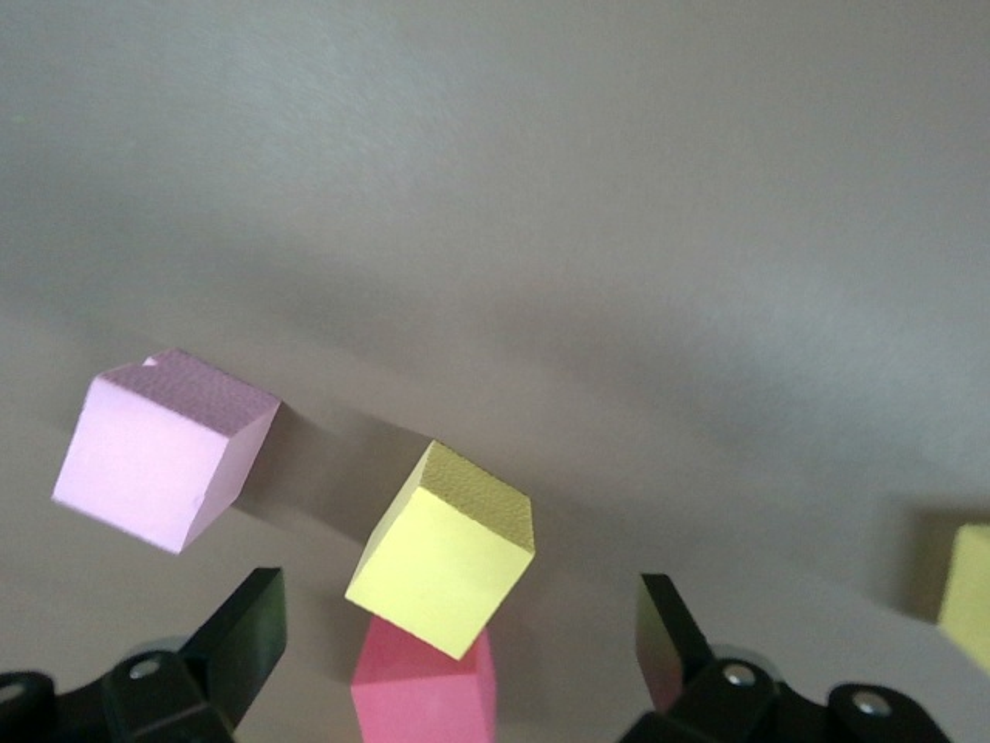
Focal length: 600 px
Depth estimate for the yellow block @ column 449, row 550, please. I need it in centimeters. 25.8 cm
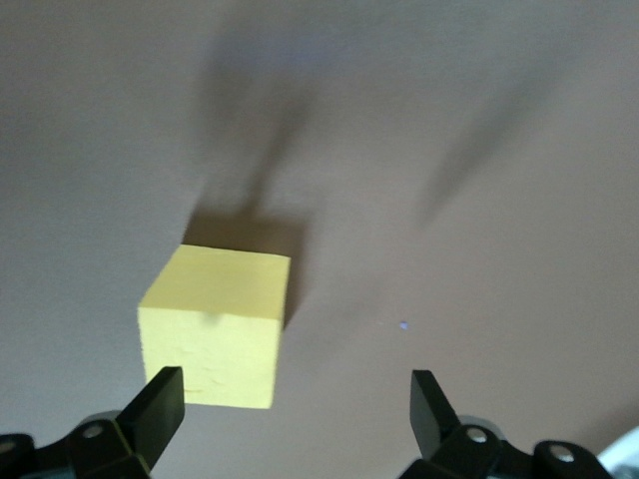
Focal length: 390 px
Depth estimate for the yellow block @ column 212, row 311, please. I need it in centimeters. 16.9 cm
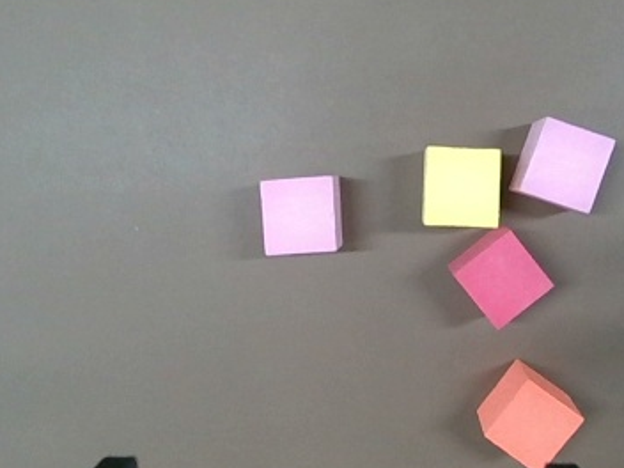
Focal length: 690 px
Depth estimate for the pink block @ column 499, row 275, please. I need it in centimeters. 56.2 cm
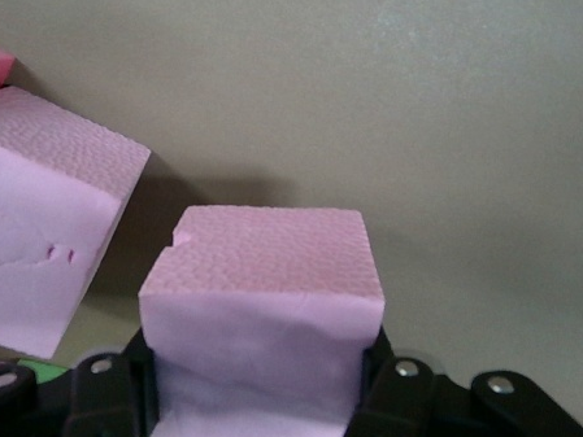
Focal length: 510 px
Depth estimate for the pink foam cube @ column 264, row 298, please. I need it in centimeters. 11.9 cm
